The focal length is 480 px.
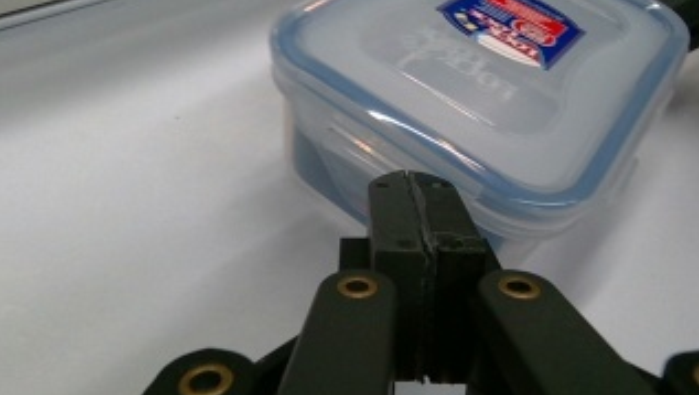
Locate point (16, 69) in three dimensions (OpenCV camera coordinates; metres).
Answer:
(-0.121, -0.047, 0.176)

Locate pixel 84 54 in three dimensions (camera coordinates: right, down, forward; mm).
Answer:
(-102, -55, 186)

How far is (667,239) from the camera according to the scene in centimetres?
16.2

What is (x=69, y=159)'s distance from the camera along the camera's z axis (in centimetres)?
15.3

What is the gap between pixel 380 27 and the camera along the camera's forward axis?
13.1 cm

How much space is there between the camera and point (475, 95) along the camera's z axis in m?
0.117

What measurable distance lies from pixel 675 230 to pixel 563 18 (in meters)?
0.087

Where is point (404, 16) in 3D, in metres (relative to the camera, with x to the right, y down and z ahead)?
(0.016, -0.051, 0.134)

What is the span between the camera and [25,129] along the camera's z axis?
159 millimetres

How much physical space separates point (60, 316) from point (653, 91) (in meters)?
0.166

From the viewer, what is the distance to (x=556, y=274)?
5.83 inches

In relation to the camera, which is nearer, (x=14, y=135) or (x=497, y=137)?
(x=497, y=137)

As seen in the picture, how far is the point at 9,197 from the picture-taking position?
0.466ft

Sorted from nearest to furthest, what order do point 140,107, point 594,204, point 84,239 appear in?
point 594,204 < point 84,239 < point 140,107

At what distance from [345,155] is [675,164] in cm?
14.4

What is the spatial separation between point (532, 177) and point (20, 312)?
5.08 inches

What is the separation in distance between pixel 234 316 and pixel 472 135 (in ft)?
0.253

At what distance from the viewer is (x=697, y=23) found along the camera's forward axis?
0.589 feet

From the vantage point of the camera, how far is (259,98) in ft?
0.597

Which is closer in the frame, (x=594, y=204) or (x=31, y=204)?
(x=594, y=204)

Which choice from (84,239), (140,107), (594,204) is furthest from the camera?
(140,107)

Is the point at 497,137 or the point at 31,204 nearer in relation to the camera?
the point at 497,137

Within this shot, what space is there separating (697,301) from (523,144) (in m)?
0.092
